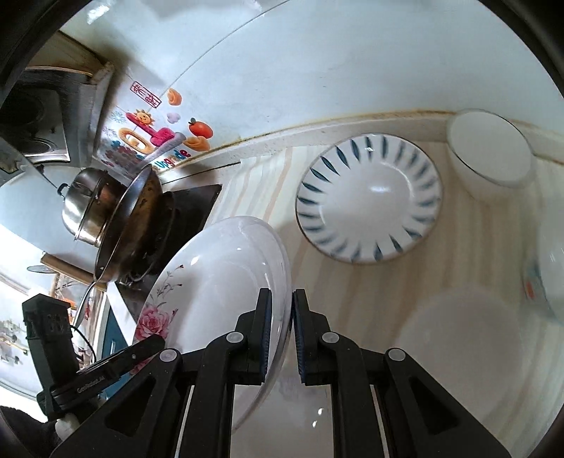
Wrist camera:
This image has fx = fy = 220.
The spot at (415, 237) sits 19 centimeters from the camera.
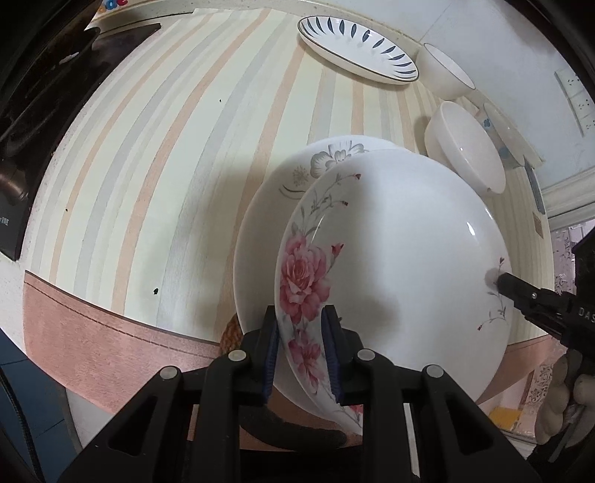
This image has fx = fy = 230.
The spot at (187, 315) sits 13 centimeters from the camera.
